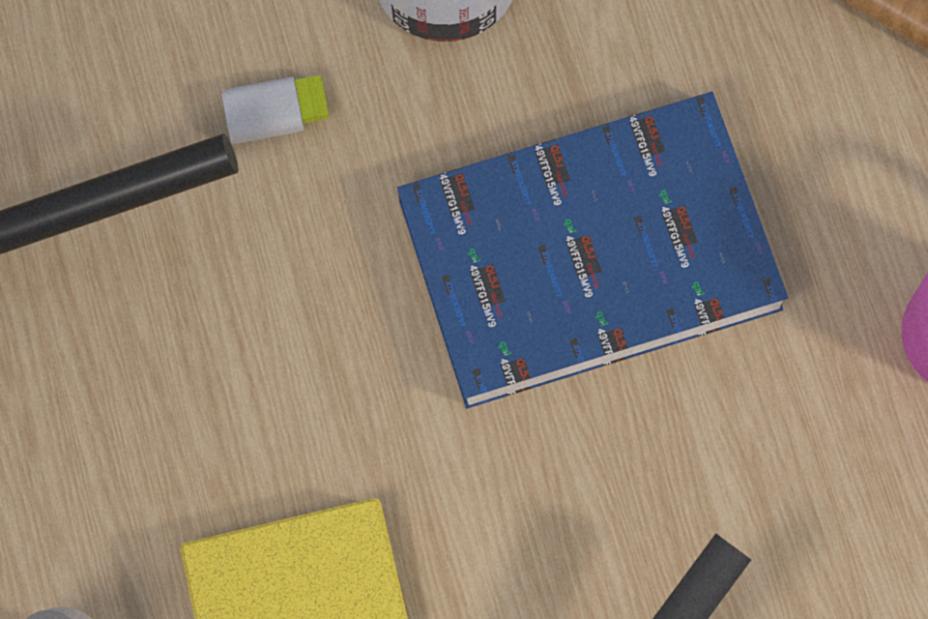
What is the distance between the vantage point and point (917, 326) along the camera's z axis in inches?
46.78

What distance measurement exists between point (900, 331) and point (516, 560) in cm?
23.9

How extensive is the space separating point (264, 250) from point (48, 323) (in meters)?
0.122

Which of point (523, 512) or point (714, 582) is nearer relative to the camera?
point (714, 582)

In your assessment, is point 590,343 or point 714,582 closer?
point 714,582

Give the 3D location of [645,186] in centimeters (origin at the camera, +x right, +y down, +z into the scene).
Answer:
(9.7, -6.6, 123.2)

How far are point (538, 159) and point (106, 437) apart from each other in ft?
0.896

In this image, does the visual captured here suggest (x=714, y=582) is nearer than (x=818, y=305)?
Yes

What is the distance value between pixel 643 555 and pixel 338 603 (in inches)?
6.34

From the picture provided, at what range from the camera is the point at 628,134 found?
124.0cm

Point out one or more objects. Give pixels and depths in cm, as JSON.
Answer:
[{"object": "book", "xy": [591, 249], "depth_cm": 122.3}]

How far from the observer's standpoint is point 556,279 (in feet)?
4.000

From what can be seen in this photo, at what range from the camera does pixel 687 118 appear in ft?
4.074

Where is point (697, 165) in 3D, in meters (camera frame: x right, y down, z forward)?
(0.125, -0.077, 1.234)

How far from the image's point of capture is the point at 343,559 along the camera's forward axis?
1.178 m

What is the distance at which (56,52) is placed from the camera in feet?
4.214

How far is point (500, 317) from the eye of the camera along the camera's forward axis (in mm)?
1214

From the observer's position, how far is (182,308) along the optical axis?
124.4 centimetres
